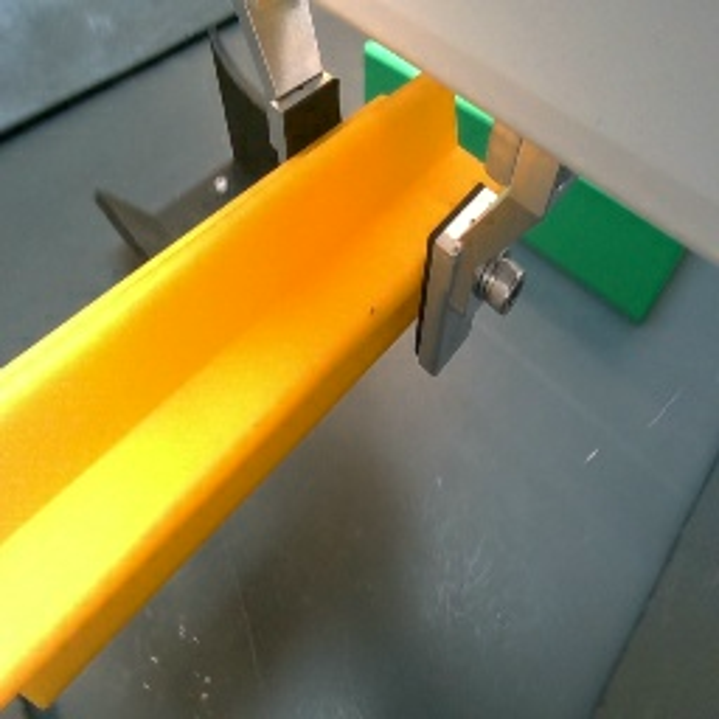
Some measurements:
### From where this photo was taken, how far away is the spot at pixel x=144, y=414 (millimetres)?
About 119 millimetres from the camera.

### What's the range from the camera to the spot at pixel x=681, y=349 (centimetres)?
Approximately 24.4 centimetres.

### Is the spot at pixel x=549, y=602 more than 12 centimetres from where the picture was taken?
Yes.

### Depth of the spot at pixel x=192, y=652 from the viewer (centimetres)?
It's about 18.2 centimetres away.

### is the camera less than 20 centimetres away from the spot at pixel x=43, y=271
No.

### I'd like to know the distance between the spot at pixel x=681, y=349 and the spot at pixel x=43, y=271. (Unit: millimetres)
My estimate is 399 millimetres.

